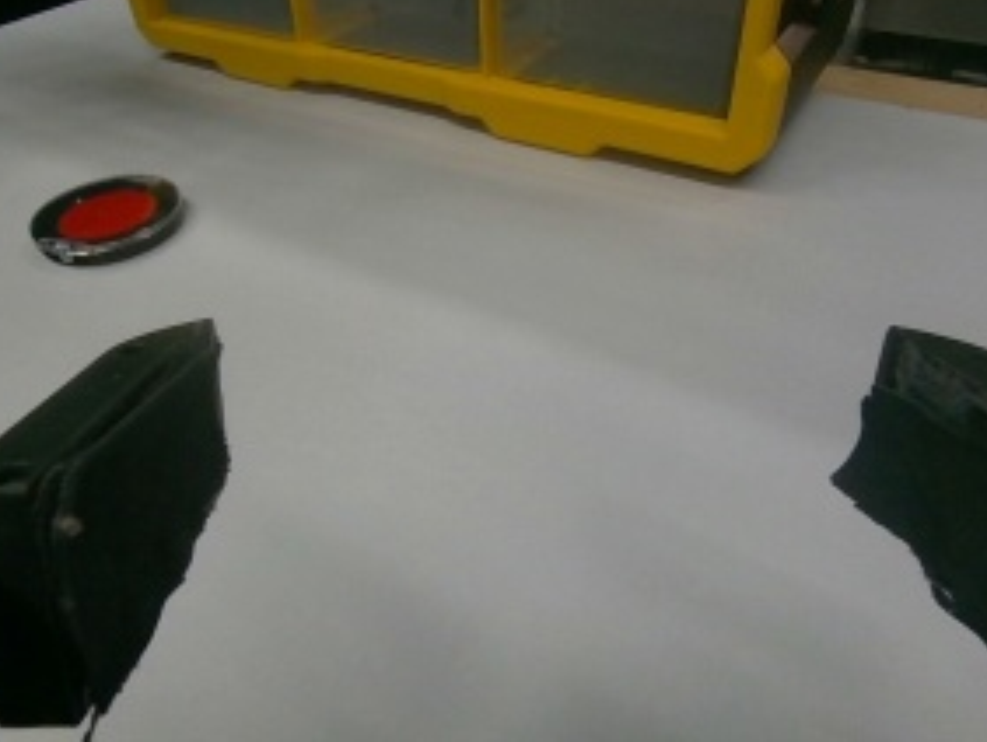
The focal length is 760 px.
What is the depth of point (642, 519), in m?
0.197
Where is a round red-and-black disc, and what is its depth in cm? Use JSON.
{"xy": [117, 215], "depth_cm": 31.9}
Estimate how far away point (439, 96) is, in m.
0.380
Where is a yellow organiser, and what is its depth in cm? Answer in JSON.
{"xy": [621, 26], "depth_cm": 32.0}
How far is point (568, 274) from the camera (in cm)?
28.2
